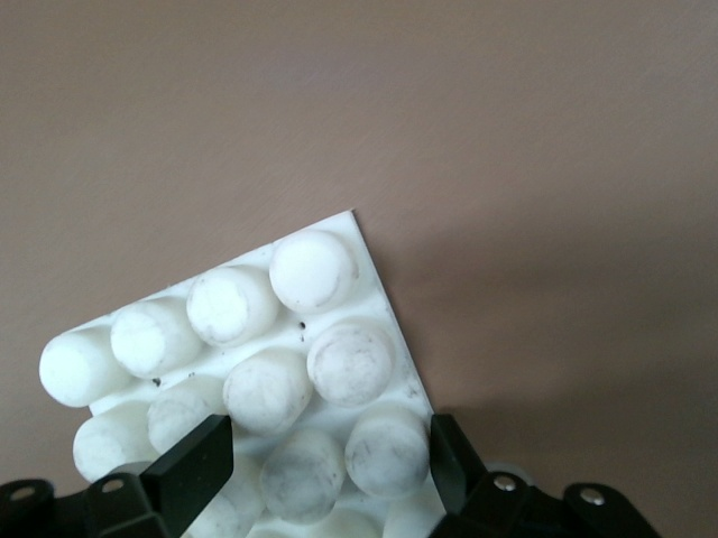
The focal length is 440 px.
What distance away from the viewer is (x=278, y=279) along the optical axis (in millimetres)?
143

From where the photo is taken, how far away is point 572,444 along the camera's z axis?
144 millimetres

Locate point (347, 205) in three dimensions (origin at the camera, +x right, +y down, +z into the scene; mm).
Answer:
(-5, -23, 154)

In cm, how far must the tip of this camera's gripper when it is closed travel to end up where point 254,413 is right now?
3.3

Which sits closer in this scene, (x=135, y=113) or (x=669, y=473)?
(x=669, y=473)

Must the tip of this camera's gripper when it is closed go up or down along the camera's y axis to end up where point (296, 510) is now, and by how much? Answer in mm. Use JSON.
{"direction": "down", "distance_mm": 21}

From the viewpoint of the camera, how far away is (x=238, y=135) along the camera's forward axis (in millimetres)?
160

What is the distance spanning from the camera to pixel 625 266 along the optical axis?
0.14 m

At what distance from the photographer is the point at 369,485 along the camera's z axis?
0.14 m

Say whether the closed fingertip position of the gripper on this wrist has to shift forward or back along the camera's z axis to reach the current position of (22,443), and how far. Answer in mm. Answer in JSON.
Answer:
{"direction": "forward", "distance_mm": 21}

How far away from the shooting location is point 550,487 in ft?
0.48

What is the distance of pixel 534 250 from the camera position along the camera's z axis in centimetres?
14.3

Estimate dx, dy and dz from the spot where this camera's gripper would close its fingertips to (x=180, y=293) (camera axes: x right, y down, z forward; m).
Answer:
(-0.058, -0.051, 0.001)

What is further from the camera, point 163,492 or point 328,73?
point 328,73

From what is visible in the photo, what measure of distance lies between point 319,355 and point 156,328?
0.192 ft

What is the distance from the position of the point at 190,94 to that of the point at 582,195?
14.4 centimetres

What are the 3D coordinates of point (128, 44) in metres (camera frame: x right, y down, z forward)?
(-0.090, -0.088, 0.166)

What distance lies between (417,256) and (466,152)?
0.04m

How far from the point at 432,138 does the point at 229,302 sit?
3.48 inches

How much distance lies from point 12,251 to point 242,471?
5.28 inches

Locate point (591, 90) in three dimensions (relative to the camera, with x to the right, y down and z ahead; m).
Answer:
(0.074, -0.058, 0.138)

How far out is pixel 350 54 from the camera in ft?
0.49

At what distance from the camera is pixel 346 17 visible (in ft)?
0.49

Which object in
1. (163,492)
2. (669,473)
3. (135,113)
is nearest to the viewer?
(163,492)

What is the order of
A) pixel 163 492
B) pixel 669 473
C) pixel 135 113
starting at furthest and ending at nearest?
pixel 135 113 > pixel 669 473 > pixel 163 492

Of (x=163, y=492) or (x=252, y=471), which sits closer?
(x=163, y=492)

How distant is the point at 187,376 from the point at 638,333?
0.518 ft
